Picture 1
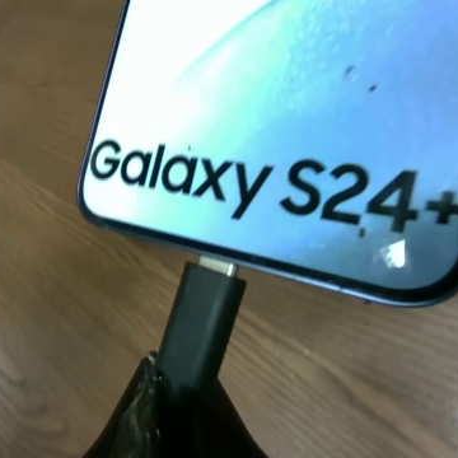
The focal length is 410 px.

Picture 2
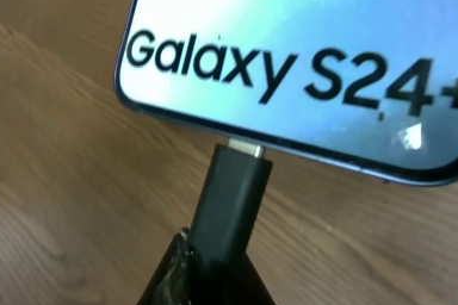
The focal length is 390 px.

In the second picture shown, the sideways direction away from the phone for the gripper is left.
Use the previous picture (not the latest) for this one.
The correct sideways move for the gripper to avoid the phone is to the left.
